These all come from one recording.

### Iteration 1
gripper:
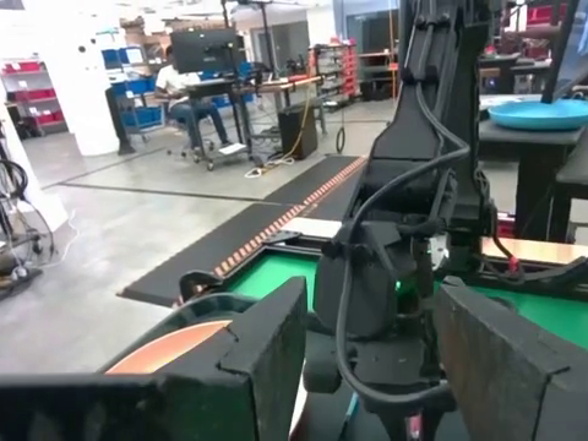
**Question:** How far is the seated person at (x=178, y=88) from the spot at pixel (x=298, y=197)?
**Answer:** 2.09 metres

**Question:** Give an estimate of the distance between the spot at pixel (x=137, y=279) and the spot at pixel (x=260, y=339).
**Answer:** 2.60 metres

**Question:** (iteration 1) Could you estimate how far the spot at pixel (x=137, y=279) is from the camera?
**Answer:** 2.48 metres


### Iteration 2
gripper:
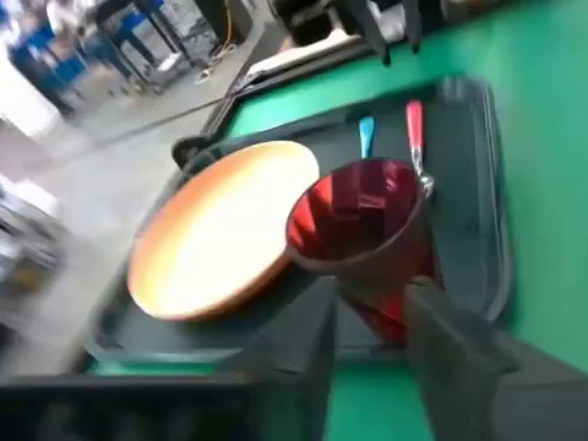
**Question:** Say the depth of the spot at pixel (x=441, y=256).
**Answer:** 0.31 metres

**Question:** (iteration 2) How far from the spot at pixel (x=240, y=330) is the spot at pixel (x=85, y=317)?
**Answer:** 2.12 metres

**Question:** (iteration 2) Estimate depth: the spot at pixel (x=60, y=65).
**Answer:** 5.21 metres


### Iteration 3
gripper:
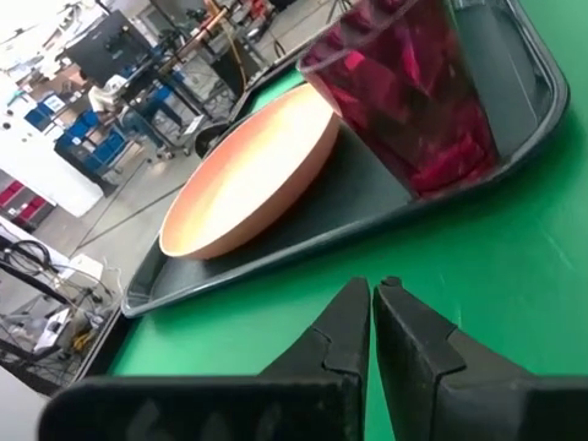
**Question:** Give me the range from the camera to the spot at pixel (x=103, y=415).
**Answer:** 0.04 metres

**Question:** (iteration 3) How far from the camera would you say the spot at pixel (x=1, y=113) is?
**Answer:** 5.08 metres

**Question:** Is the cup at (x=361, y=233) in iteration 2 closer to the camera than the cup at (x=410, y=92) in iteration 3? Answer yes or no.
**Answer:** no

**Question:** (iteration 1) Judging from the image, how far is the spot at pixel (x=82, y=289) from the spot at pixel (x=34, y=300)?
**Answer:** 0.26 metres

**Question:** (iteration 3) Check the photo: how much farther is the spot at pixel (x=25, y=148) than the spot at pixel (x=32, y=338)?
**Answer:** 2.18 metres

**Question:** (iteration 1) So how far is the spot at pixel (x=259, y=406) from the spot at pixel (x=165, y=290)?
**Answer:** 2.37 metres

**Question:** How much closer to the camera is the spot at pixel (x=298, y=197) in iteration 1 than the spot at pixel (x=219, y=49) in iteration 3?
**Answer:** 1.06 metres

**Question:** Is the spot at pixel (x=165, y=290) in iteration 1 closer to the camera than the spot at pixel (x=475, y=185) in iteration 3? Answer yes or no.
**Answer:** no

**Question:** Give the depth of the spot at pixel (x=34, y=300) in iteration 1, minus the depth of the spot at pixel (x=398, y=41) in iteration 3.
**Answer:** 2.29 metres

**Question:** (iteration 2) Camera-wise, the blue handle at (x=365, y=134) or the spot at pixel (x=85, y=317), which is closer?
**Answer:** the blue handle at (x=365, y=134)

